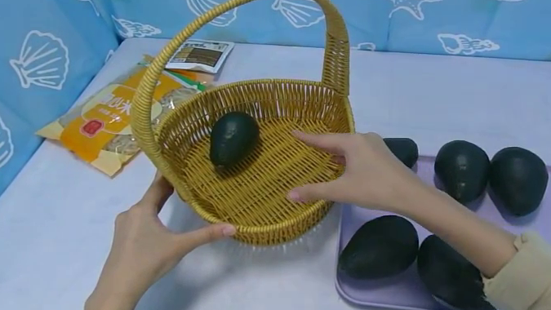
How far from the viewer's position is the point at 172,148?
555 mm

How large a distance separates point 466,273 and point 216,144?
0.329 meters

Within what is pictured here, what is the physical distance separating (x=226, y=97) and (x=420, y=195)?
1.126 ft

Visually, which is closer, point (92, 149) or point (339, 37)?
point (339, 37)

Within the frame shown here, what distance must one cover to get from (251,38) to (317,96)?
0.249 meters

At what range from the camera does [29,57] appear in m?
0.599

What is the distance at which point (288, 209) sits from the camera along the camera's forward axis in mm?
517

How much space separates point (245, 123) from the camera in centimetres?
53.9

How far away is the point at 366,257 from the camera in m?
0.431

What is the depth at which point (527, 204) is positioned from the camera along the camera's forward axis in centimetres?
45.7

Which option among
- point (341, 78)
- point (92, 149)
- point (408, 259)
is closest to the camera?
point (408, 259)

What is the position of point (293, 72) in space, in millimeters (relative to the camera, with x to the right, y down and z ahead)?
(29, -149, 648)

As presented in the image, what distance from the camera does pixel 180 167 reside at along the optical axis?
0.566 m

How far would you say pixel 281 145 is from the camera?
0.579m

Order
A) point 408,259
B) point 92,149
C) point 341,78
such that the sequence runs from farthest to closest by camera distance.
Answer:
point 92,149
point 341,78
point 408,259

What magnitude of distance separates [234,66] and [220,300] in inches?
16.37

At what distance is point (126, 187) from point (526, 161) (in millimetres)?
507

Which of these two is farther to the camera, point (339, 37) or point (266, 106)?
point (266, 106)

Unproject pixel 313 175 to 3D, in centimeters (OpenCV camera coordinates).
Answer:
(5.1, 3.0, 54.4)

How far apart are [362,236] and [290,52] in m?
0.388

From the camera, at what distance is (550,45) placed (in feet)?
2.058

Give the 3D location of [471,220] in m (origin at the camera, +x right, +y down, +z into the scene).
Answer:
(0.152, 0.056, 0.309)
